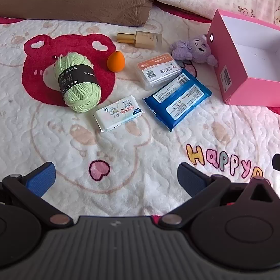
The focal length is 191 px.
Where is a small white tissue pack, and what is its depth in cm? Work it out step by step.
Location: (118, 116)
Endpoints: (97, 123), (137, 103)
Apparent span = √((137 - 97)² + (123 - 103)²) = 45 px
Physical span ≈ 8.4 cm
Distance = focal length · physical span / apparent span = 191 · 8.4 / 45 = 35.7 cm
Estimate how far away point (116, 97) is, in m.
0.385
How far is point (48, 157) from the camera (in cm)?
32.8
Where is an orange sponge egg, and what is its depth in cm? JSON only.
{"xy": [116, 61], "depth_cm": 38.2}
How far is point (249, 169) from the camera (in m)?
0.306
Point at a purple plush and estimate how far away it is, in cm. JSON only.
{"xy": [193, 50], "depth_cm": 39.0}
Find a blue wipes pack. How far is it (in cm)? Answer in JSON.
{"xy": [177, 98], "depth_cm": 36.2}
